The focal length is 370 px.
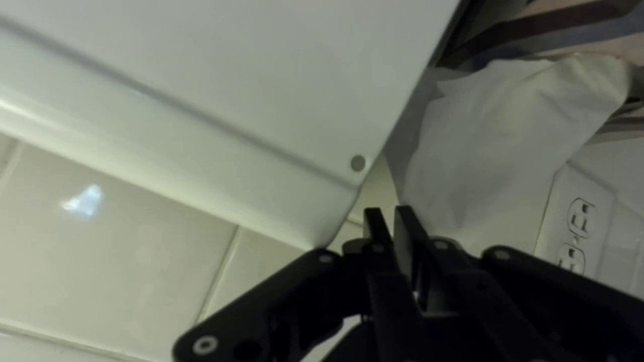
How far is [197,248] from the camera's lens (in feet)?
0.663

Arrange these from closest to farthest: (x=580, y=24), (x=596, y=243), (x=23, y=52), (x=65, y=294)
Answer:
(x=23, y=52), (x=580, y=24), (x=65, y=294), (x=596, y=243)

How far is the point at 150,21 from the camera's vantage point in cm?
9.6

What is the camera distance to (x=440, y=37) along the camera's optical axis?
114 mm

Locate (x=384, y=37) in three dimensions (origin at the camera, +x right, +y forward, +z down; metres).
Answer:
(0.018, 0.110, -0.043)

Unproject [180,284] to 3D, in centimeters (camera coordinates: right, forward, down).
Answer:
(-7.7, 19.9, 5.5)

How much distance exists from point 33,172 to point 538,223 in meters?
0.326

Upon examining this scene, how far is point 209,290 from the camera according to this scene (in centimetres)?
20.4

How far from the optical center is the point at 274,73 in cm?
10.6

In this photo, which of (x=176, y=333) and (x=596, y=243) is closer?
(x=176, y=333)

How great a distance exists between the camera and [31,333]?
0.178 m

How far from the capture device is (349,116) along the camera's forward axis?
11.4 centimetres

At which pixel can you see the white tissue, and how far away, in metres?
(483,150), 0.176 metres

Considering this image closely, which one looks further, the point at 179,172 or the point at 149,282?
the point at 149,282

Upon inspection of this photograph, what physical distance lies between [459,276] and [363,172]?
0.138ft

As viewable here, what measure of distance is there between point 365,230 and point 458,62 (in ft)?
0.351

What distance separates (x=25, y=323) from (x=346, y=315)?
161mm

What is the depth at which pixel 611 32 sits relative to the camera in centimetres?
14.5
